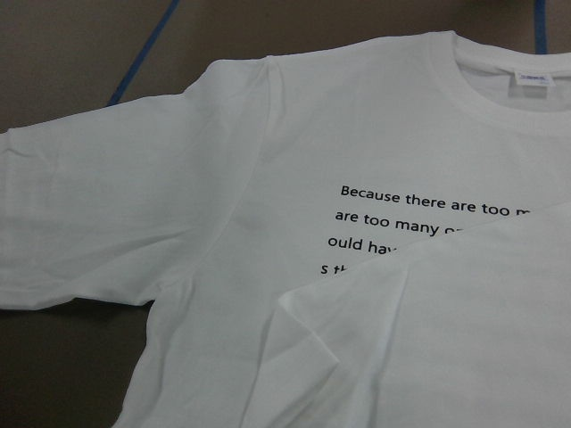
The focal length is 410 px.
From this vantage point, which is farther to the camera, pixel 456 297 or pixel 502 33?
pixel 502 33

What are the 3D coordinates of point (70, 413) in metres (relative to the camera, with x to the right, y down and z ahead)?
(-0.141, 0.132, 0.269)

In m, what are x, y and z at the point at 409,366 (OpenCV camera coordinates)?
(0.076, 0.096, 0.257)

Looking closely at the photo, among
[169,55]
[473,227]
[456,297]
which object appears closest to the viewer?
[456,297]

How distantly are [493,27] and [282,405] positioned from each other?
1.299ft

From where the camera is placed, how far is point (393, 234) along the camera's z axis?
0.30 meters

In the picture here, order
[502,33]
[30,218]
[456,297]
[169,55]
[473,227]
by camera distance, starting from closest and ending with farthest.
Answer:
[456,297], [473,227], [30,218], [502,33], [169,55]

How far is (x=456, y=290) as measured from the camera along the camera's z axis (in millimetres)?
278

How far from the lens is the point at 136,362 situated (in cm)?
28.1

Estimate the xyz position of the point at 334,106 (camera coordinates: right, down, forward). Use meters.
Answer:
(0.043, -0.097, 0.375)

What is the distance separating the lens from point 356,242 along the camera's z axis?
0.30 metres

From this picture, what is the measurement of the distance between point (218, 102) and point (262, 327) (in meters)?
0.22

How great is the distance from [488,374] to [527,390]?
0.02 m

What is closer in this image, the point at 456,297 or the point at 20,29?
the point at 456,297

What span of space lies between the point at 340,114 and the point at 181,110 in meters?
0.15

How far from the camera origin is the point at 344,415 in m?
0.25

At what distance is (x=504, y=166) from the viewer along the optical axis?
0.32 m

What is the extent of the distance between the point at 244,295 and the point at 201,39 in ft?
0.98

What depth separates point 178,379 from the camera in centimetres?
27.0

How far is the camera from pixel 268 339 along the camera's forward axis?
10.87 inches

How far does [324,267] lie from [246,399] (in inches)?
4.01

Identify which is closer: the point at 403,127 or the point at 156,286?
the point at 156,286

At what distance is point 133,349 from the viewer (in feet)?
0.94
